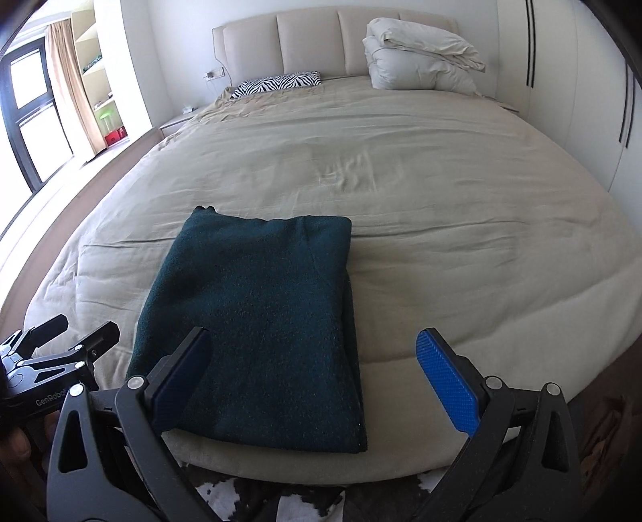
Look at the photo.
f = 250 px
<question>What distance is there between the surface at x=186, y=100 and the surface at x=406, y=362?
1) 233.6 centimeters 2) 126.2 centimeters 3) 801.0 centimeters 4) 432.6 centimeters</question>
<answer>1</answer>
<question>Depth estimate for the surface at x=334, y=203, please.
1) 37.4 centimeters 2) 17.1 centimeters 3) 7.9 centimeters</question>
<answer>1</answer>
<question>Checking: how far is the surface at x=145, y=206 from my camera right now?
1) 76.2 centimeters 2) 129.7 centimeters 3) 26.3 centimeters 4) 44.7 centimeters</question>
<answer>4</answer>
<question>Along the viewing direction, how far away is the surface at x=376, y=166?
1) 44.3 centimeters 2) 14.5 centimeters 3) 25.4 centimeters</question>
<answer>1</answer>
